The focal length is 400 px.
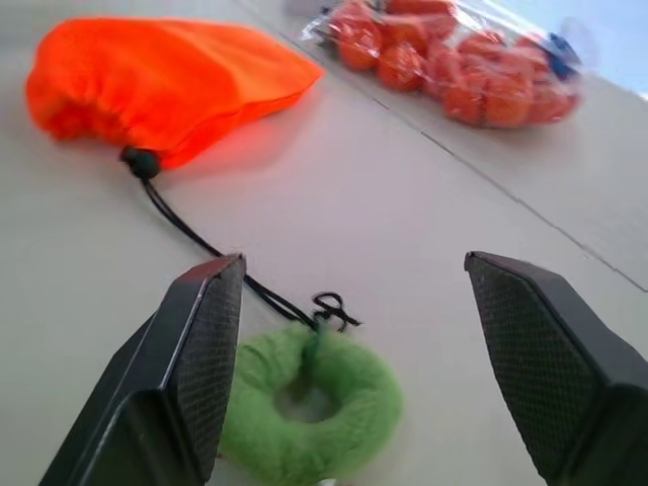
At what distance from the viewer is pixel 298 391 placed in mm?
152

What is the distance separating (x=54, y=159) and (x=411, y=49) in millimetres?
288

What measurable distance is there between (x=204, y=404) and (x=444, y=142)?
0.935ft

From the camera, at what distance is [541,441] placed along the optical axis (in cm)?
6.9

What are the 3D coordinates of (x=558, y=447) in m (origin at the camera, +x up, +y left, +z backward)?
(-0.034, -0.039, -0.064)

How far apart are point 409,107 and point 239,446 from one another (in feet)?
0.952

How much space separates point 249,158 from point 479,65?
213 mm

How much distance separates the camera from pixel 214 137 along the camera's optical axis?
23.2 centimetres

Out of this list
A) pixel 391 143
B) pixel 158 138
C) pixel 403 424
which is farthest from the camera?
pixel 391 143

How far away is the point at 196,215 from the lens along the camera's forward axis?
202 mm

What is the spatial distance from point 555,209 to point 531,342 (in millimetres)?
242

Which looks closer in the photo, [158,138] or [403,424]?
[403,424]

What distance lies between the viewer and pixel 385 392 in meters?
0.146

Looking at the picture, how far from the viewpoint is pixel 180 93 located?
22.5cm

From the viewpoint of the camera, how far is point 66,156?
210 millimetres

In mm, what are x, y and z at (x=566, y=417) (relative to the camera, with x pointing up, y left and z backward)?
(-28, -39, -62)

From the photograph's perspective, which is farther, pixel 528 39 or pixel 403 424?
pixel 528 39

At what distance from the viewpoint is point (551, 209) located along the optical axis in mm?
273

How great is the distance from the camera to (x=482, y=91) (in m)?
0.312

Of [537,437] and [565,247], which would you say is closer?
[537,437]

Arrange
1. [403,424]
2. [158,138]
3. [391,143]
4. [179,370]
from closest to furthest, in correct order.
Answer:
[179,370] → [403,424] → [158,138] → [391,143]

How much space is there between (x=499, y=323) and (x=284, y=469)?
0.083m

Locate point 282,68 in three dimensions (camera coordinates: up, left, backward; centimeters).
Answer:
(12.6, 2.7, -29.1)
